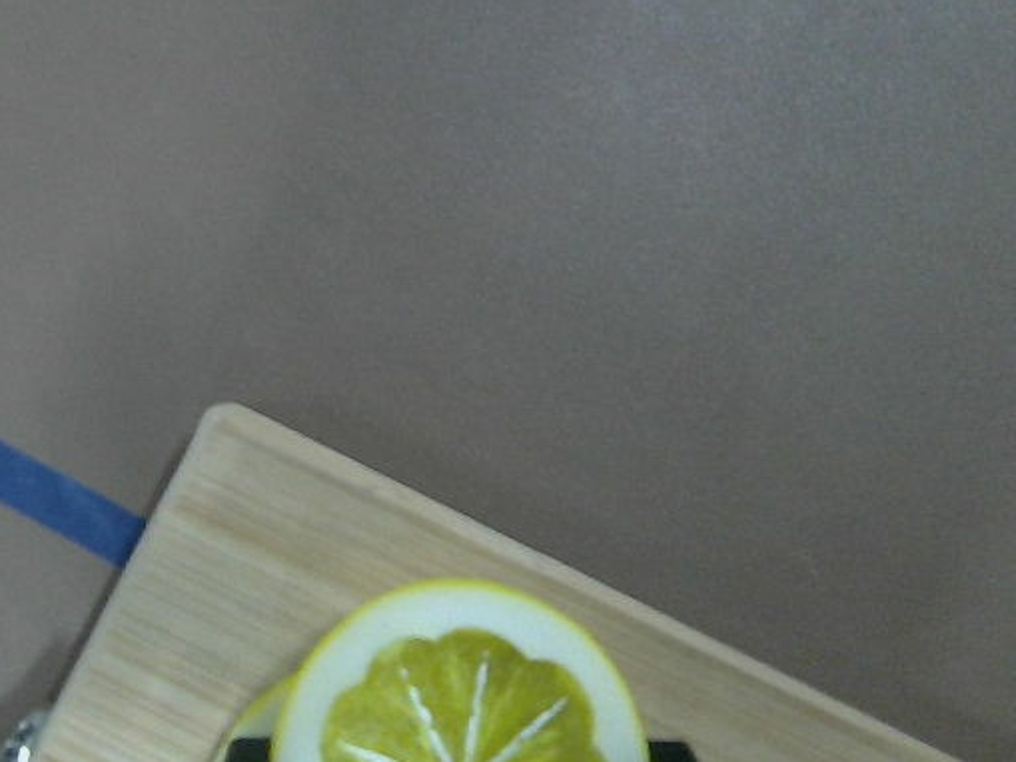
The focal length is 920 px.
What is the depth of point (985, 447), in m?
0.181
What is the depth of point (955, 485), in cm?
18.0
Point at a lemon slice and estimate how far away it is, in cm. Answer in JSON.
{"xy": [446, 673], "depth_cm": 12.8}
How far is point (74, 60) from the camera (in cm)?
18.8
